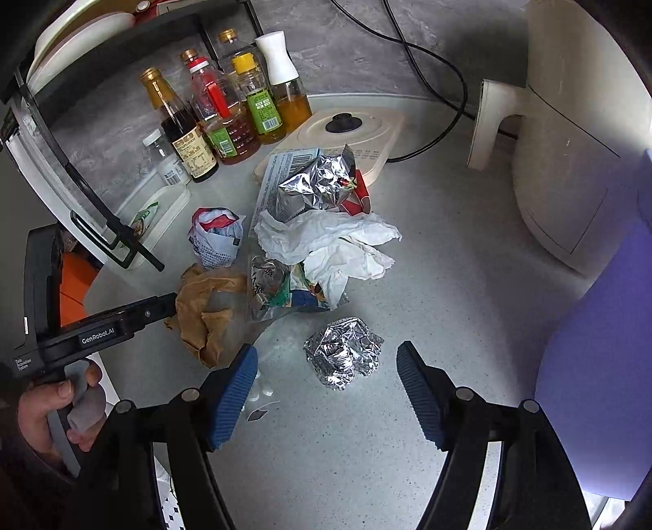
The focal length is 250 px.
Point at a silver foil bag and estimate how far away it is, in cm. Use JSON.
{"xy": [342, 350], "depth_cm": 14.9}
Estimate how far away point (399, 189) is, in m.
0.266
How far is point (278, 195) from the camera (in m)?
0.190
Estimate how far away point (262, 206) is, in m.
0.252
